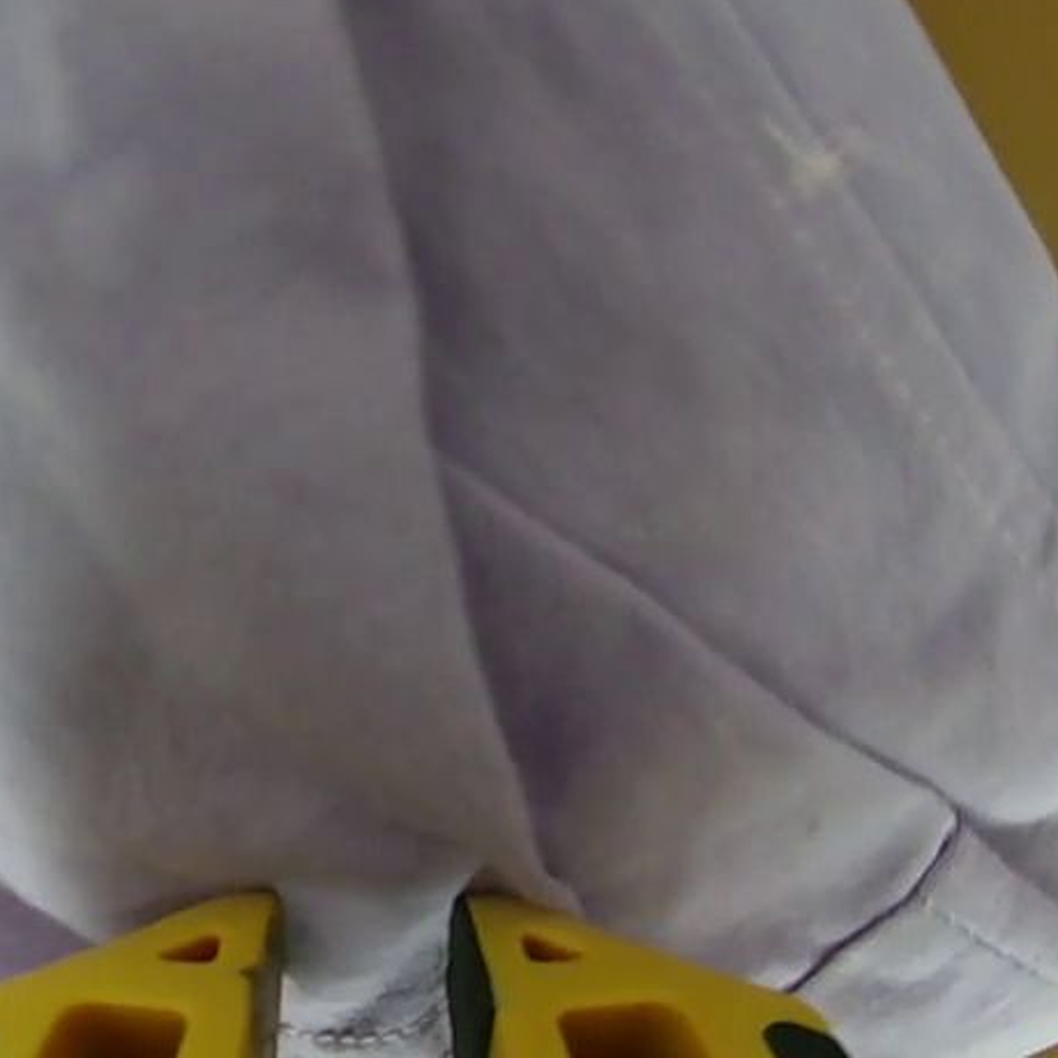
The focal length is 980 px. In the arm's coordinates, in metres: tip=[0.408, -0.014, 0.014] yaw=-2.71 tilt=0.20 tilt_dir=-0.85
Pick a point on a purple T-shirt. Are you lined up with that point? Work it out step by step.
Purple T-shirt: at (190, 346)
Going straight down, the gripper lands at: (409, 903)
Error right in the picture ~ -0.018 m
Error up in the picture ~ 0.058 m
Picture right, in the arm's axes = (cos(yaw), sin(yaw)) = (cos(-2.71), sin(-2.71)) = (-0.908, -0.418)
Picture up, in the arm's axes = (-sin(yaw), cos(yaw)) = (0.418, -0.908)
Move = error right * picture right + error up * picture up = -0.018 * (-0.908, -0.418) + 0.058 * (0.418, -0.908) = (0.041, -0.045) m
Goal = tip + move = (0.408, -0.014) + (0.041, -0.045) = (0.449, -0.059) m
Length of the move = sqrt(0.041**2 + (-0.045)**2) = 0.061 m
Lined up (within 0.02 m)? 0.061 >= 0.02, so no
